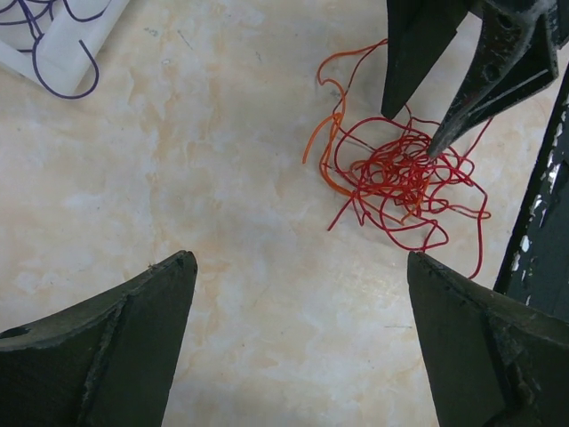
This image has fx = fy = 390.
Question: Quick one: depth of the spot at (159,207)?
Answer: Approximately 28.1 cm.

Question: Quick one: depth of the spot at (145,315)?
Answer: Approximately 10.4 cm.

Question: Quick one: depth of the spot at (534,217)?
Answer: Approximately 28.7 cm.

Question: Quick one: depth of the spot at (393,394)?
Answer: Approximately 27.6 cm.

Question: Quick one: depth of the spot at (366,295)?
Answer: Approximately 28.1 cm.

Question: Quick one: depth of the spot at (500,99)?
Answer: Approximately 21.8 cm.

